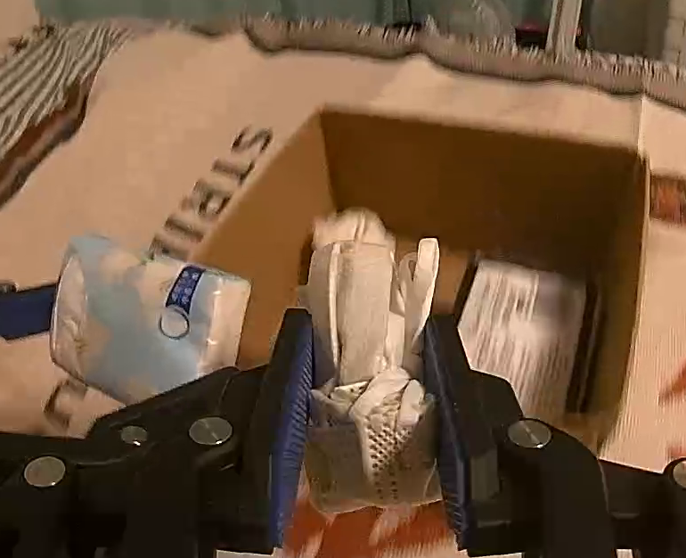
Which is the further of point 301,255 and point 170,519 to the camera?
point 301,255

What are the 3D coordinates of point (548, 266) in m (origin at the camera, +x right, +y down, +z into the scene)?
(0.146, -0.006, 0.374)

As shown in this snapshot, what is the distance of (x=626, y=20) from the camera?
1709 mm

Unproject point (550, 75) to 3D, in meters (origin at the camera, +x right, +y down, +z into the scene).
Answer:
(0.215, -0.205, 0.511)

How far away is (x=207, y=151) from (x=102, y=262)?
0.371 m

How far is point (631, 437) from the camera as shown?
11.22 inches

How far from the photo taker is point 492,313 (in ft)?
0.965

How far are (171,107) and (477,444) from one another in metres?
0.527

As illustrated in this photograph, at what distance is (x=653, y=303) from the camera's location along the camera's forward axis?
1.102 feet

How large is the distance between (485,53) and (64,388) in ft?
1.725

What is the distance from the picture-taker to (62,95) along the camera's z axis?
0.645 m

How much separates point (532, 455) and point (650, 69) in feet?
1.880

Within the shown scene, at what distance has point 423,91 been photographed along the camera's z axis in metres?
0.514

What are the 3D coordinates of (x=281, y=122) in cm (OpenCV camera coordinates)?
(-6.1, -15.2, 52.3)

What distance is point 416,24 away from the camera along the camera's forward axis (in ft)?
6.929

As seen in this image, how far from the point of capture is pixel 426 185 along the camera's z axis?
0.367 m

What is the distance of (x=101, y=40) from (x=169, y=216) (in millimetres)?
435

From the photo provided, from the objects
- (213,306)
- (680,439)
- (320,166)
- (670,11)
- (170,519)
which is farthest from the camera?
(670,11)

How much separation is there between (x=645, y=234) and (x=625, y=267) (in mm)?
24

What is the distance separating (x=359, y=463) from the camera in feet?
0.339

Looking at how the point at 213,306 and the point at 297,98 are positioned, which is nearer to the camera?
the point at 213,306

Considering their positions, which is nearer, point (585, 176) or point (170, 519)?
point (170, 519)

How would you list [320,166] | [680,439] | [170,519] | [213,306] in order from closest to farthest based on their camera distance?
[170,519], [213,306], [680,439], [320,166]
